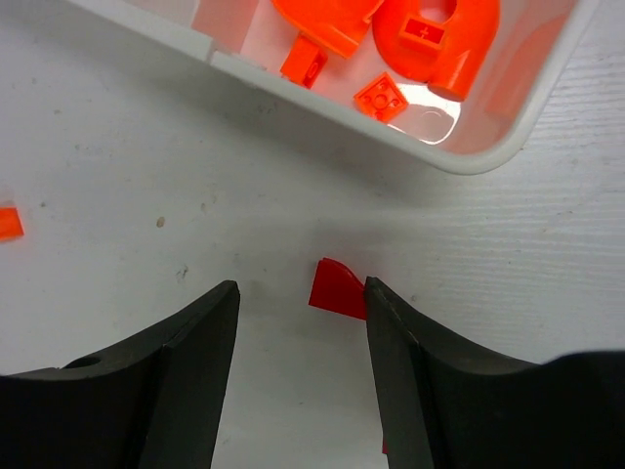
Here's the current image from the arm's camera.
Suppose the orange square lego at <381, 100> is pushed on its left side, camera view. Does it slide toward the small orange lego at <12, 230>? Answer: no
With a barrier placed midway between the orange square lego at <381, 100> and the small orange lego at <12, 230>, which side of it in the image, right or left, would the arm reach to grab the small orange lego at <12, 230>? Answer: left
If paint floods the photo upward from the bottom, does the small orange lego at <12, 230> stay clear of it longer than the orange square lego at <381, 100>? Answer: no
